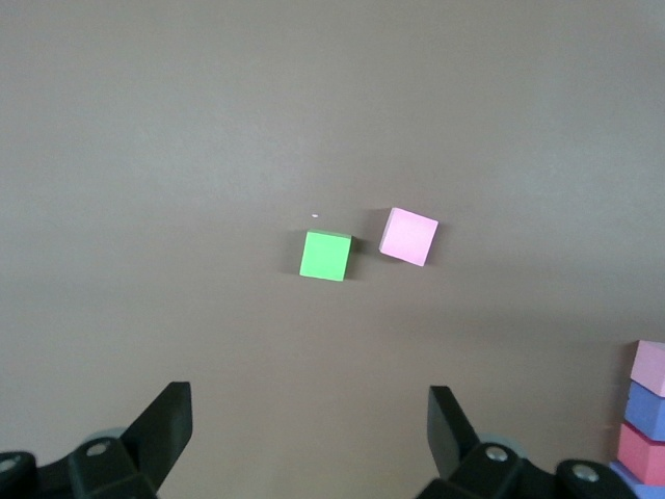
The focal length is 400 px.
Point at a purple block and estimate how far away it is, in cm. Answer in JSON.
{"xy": [645, 411], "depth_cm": 58.3}
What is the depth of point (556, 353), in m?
0.60
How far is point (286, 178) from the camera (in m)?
0.59
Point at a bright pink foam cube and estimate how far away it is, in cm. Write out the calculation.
Pixel: (409, 231)
Edge pixels: (385, 228), (430, 244)
Size in pixels = sqrt((430 - 385)^2 + (244 - 228)^2) = 48 px
Real size: about 6.4 cm
Depth = focal length * real size / size in pixels = 400 * 6.4 / 48 = 53.3 cm
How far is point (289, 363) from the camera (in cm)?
62.7
